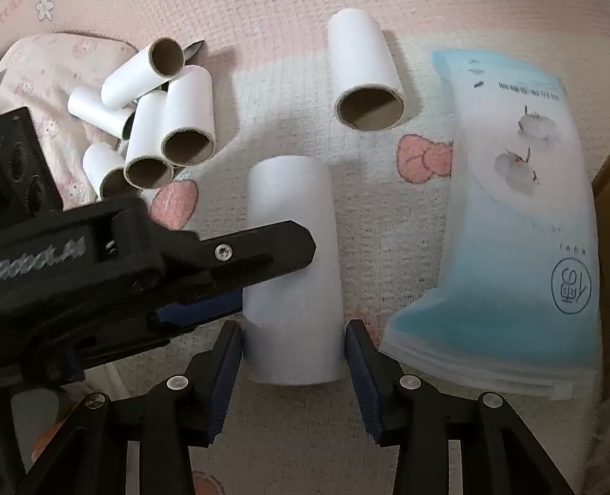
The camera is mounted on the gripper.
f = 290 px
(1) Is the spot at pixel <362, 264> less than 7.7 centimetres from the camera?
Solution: No
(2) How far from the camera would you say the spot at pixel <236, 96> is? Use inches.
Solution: 9 inches
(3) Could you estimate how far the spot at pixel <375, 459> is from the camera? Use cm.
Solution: 11 centimetres
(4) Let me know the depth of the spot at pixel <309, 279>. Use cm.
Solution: 12 centimetres
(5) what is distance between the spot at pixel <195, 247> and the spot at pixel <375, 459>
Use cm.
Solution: 13 centimetres
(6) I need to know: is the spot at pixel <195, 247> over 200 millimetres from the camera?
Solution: No
